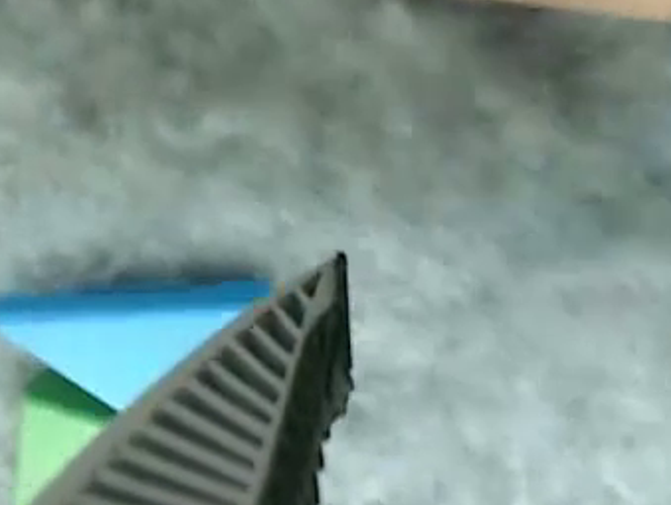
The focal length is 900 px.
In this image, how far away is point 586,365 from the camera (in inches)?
5.88

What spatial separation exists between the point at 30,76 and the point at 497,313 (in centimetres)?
8.4

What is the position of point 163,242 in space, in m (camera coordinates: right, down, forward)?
(-0.029, -0.002, 0.155)

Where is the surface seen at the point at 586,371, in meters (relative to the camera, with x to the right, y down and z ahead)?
(0.042, 0.020, 0.150)

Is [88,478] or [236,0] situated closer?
[88,478]

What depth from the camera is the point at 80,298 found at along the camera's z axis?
167 mm

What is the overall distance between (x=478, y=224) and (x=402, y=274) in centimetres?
1.5

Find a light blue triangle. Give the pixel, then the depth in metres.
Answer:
(127, 319), 0.162 metres

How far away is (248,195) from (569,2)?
5.9 centimetres

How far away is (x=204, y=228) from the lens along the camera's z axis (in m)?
0.152

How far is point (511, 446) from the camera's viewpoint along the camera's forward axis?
159 mm

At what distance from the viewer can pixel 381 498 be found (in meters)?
0.169

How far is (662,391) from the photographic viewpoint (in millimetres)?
150

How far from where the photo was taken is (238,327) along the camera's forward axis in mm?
107

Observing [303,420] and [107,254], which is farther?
[107,254]

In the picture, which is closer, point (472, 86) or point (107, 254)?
point (472, 86)

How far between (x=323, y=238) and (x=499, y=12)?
0.047m

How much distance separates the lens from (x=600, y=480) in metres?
0.160
